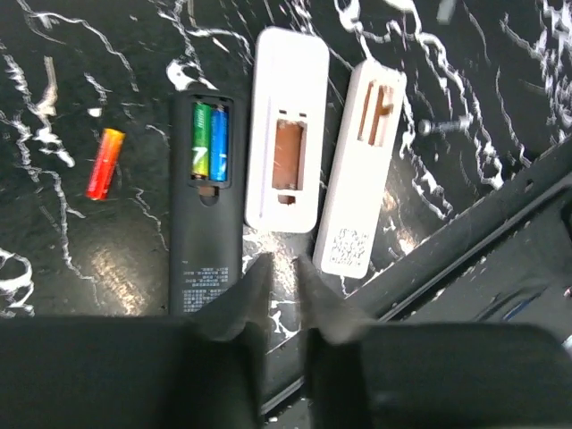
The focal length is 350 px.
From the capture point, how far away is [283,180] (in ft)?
0.756

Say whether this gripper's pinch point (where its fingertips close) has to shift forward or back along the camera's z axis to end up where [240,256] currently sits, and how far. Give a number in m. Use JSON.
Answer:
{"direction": "forward", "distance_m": 0.083}

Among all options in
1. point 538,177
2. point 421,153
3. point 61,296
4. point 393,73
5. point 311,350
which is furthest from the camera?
point 538,177

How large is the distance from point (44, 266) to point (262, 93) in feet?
0.560

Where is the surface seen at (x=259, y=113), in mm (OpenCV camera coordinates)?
(-18, -67, 222)

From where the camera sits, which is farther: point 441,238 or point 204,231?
point 441,238

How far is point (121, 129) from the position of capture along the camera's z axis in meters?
0.216

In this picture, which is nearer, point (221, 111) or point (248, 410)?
point (248, 410)

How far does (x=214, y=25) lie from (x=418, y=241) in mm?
218

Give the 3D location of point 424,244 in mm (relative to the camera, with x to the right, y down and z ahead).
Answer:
(112, 22, 283)

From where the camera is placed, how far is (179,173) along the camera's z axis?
210mm

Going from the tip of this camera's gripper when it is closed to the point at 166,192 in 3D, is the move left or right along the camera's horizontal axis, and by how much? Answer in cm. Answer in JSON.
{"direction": "left", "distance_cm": 7.6}

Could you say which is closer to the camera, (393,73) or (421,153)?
(393,73)

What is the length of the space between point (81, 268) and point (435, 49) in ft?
0.994

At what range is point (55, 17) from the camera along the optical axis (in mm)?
204

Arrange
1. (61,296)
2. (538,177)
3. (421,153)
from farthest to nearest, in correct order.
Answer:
(538,177)
(421,153)
(61,296)

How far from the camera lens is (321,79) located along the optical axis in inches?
9.12

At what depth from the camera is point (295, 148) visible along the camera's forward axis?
234 mm

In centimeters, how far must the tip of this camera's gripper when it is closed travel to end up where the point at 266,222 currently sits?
8.0

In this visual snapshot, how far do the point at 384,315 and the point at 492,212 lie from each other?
137 mm

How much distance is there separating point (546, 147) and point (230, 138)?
0.288 m

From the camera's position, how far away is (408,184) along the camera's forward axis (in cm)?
27.4

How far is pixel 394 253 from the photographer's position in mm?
273

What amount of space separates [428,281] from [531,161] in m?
0.145

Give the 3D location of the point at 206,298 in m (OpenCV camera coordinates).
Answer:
(-0.052, 0.051, 0.221)

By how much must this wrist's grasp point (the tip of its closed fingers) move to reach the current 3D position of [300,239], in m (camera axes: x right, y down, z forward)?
(0.012, -0.004, 0.102)

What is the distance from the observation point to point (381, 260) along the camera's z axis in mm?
270
